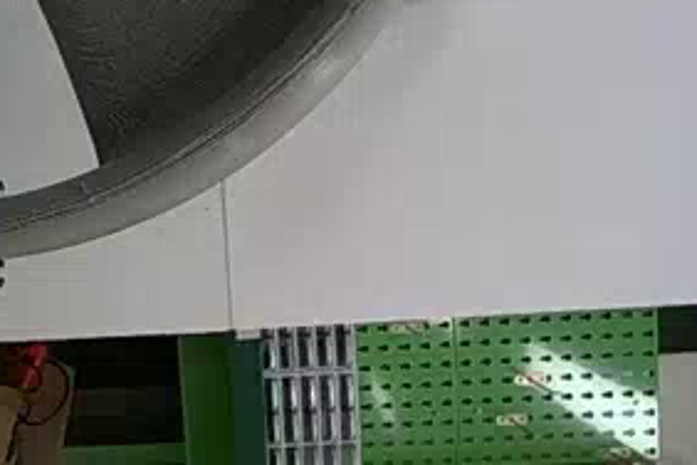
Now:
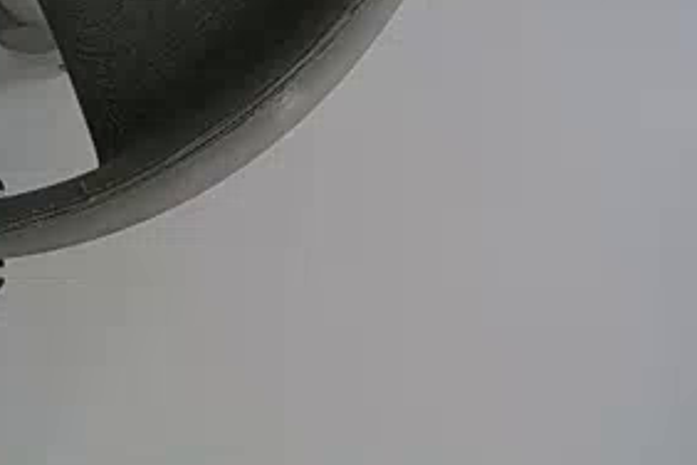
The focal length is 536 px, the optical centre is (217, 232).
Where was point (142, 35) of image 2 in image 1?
moved
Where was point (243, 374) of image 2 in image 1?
[614, 221]
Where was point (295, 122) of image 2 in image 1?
moved
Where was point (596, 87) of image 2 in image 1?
out of view
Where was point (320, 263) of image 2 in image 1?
[674, 124]
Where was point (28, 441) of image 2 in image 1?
[446, 287]
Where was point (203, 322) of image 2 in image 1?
[580, 181]
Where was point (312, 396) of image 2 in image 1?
[673, 235]
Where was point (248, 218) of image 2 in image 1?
[612, 94]
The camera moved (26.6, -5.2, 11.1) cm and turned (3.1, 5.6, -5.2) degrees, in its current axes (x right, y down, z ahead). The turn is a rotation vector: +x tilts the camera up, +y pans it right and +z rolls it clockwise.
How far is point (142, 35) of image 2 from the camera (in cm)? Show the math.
Match in image 1: it moved, so can't triangulate
Estimated depth ≈ 13.8 cm
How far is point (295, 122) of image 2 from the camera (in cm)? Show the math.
Match in image 1: it moved, so can't triangulate
Estimated depth ≈ 11.8 cm
